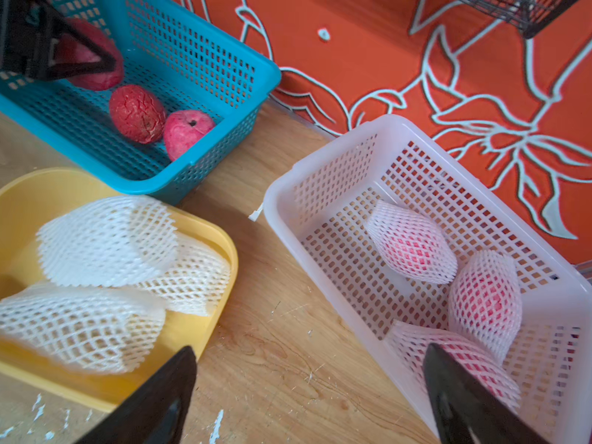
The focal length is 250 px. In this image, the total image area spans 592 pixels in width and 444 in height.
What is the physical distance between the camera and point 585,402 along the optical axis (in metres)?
0.218

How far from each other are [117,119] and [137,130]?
0.023 m

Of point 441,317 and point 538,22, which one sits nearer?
point 538,22

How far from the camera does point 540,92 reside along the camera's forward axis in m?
0.288

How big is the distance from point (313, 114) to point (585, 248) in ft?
1.717

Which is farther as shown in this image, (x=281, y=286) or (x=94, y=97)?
(x=94, y=97)

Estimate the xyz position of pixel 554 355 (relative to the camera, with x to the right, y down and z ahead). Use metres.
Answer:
(0.288, 0.139, 0.262)

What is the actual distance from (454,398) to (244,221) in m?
0.316

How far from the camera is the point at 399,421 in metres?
0.282

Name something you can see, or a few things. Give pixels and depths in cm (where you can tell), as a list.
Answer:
- yellow tray (3, 208)
- table (271, 326): 30.7 cm
- white basket (325, 153): 29.9 cm

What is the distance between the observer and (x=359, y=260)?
35.8 cm

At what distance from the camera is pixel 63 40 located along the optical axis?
0.282 m

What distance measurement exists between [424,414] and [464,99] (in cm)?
36.6

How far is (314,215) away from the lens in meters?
0.362

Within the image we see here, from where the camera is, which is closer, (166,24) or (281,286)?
(281,286)

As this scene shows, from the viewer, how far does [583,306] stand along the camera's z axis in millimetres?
272

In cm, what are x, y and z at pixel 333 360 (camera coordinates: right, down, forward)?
(4.6, 15.5, 30.1)

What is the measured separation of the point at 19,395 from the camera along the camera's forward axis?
249 mm
